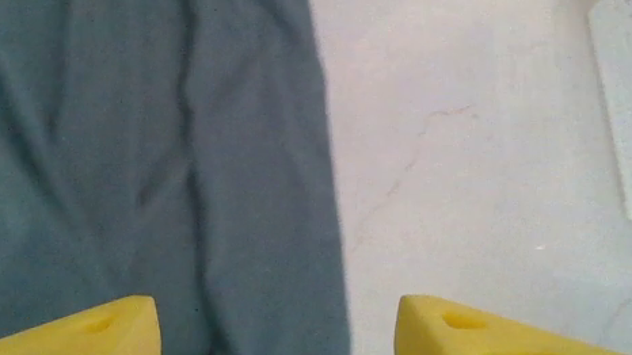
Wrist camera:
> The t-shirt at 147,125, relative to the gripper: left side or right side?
Confirmed: left.
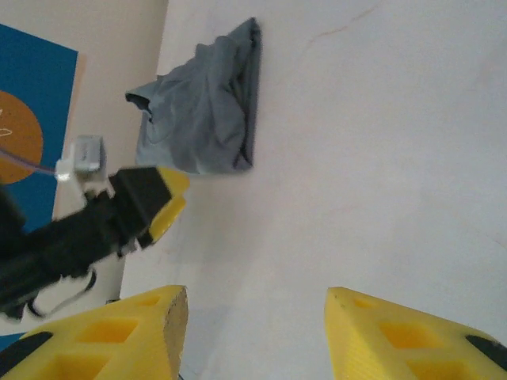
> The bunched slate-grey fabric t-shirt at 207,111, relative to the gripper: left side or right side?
Confirmed: left.
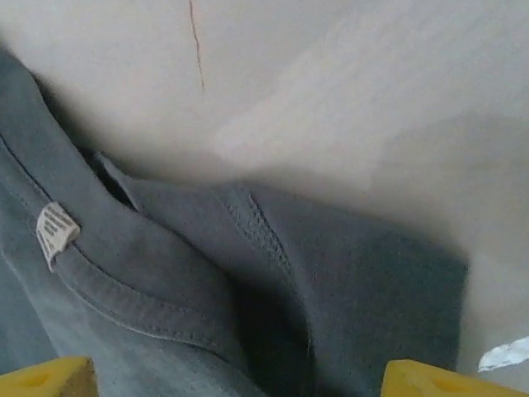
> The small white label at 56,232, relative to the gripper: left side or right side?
Confirmed: left.
